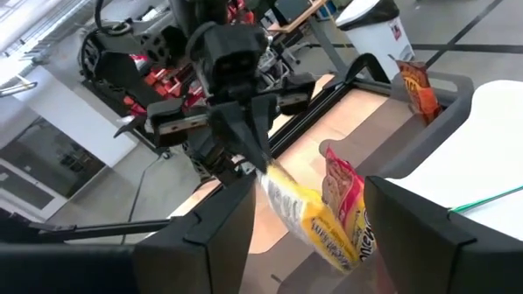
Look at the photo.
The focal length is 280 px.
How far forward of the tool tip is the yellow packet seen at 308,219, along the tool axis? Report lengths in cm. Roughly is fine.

9

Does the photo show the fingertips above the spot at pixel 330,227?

yes

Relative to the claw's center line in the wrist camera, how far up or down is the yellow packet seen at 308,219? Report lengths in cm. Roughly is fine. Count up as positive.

-8

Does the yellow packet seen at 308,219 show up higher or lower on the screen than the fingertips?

lower

